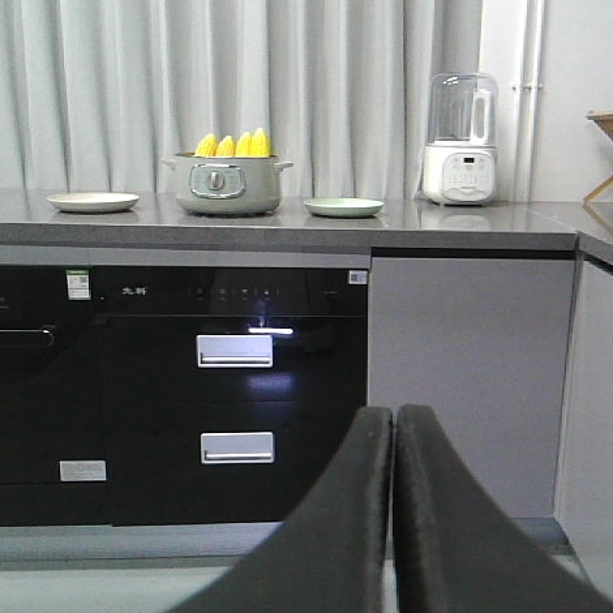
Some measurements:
how long is the blender near <461, 138>
Answer: approximately 1.2 feet
Say the depth of the blender near <461, 138>.
Answer: approximately 6.2 feet
